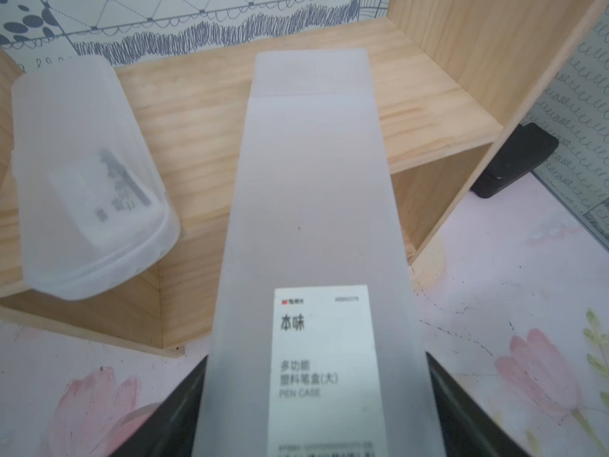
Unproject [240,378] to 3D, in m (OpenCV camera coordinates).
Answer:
(-0.018, 0.040, 0.076)

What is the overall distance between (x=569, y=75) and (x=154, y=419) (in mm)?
779

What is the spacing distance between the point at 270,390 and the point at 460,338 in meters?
0.414

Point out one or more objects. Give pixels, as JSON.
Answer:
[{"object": "frosted clear case", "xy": [312, 198]}]

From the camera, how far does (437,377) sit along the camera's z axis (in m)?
0.077

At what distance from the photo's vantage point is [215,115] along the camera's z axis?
0.217 metres

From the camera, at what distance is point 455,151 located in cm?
20.1

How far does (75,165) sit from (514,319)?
55.6 centimetres

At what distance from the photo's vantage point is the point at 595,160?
1.562 feet

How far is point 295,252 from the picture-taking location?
0.096 meters

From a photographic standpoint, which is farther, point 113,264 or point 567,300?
point 567,300

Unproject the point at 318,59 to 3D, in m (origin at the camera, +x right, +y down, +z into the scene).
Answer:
(0.009, -0.099, 0.157)

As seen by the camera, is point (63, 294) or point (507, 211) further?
point (507, 211)

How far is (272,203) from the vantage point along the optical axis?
11.0 centimetres

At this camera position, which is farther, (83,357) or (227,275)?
(83,357)

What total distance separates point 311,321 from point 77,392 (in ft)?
1.557

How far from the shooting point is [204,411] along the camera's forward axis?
74 mm

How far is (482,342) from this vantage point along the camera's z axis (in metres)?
0.379
